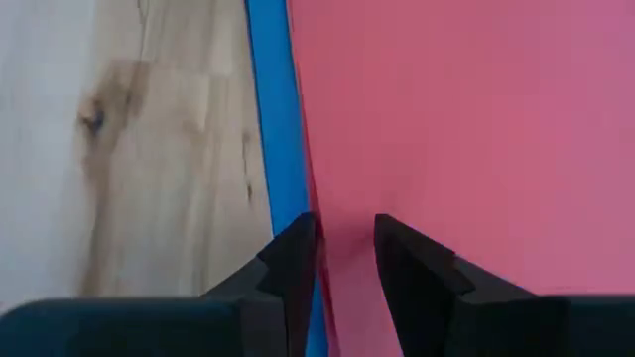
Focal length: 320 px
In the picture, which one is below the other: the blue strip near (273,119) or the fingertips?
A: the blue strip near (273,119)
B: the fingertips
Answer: B
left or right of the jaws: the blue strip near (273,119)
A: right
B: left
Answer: B
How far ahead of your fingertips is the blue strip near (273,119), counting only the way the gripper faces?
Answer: 1.7 cm
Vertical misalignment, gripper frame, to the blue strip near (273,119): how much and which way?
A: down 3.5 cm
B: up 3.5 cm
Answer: B
